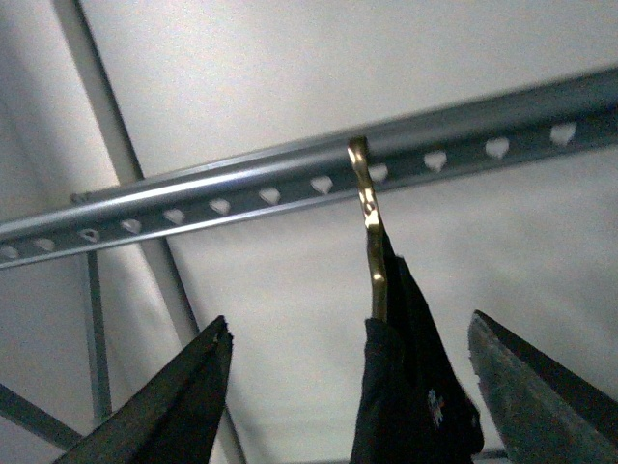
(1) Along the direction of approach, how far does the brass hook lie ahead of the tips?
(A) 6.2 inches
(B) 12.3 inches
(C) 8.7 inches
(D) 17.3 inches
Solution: C
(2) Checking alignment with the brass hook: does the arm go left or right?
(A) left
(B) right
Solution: B
